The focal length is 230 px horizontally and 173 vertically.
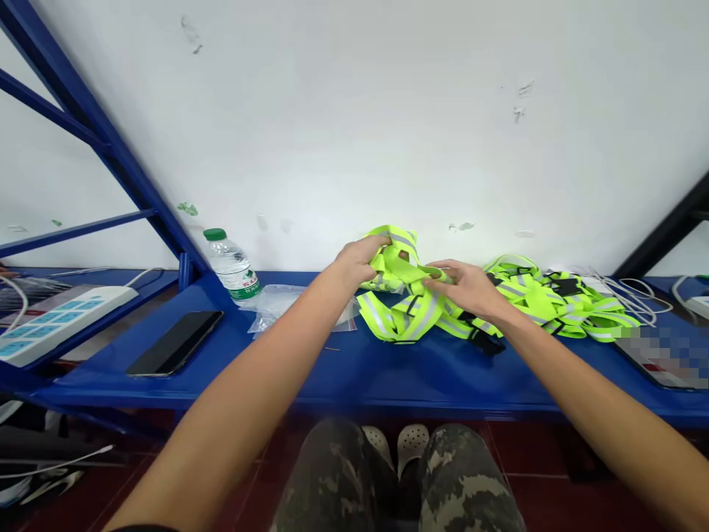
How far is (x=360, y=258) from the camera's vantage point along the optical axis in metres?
0.292

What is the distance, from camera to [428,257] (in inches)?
31.88

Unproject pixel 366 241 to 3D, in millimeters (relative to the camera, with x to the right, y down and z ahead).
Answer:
(18, -43, 307)

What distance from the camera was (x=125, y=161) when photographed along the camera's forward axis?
1.603 ft

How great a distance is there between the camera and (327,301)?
10.12 inches

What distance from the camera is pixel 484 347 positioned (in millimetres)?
378

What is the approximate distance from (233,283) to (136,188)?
0.335 m

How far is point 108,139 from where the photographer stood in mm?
458

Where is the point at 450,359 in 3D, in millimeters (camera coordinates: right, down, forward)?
(194, 248, 450)

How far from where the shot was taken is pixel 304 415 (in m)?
0.619

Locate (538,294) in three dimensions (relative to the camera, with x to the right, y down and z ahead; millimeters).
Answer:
(354, 73, 412)

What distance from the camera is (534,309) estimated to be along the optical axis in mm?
403

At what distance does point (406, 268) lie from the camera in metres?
0.325
